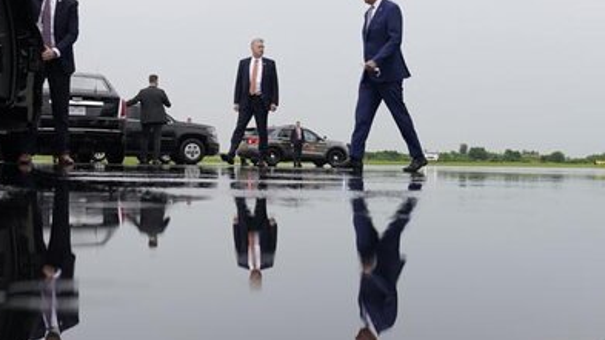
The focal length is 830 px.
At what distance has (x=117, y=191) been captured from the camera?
5065 millimetres

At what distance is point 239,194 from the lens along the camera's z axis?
16.7ft

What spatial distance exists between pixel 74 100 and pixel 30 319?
14111mm

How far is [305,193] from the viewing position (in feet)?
17.5

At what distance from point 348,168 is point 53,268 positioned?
7847 millimetres

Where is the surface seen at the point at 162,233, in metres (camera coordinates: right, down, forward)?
(-0.47, 0.21, 2.88)

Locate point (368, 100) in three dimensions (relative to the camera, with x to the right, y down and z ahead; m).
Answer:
(0.68, -0.71, 8.47)

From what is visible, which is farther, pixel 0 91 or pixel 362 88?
pixel 362 88

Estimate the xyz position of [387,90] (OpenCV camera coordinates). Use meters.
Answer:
(0.86, -0.81, 8.35)

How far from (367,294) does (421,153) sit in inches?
286

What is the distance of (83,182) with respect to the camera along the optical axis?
19.6 ft

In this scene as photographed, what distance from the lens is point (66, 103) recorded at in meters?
8.19

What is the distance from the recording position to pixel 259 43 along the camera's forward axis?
37.8ft

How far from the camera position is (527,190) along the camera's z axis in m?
6.70

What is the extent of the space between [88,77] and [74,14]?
7.62m

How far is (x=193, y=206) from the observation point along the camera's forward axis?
13.2 feet

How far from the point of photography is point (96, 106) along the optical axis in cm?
1507

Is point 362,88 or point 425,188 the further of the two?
point 362,88

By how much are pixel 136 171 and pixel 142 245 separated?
7133mm

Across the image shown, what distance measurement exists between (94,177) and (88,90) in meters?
8.56
